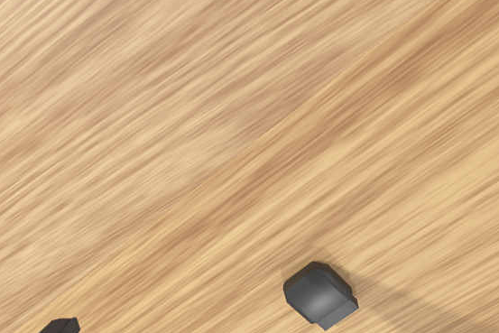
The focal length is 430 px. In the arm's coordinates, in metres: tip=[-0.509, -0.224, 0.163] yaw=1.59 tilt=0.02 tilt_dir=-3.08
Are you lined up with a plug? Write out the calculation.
Plug: at (319, 295)
Where the gripper would land: (295, 188)
Offset right in the picture ≈ 0.010 m
Offset up in the picture ≈ -0.049 m
Picture right, in the arm's axes = (cos(yaw), sin(yaw)) = (cos(1.59), sin(1.59)) = (-0.019, 1.000)
Picture up, in the arm's axes = (-sin(yaw), cos(yaw)) = (-1.000, -0.019)
Move = offset right × picture right + offset up × picture up = 0.010 × (-0.019, 1.000) + (-0.049) × (-1.000, -0.019) = (0.049, 0.011) m
Goal = tip + move = (-0.509, -0.224) + (0.049, 0.011) = (-0.460, -0.213) m
Distance to move = √(0.049² + 0.011²) = 0.050 m
Lined up (within 0.02 m)? 0.050 ≥ 0.02, so no
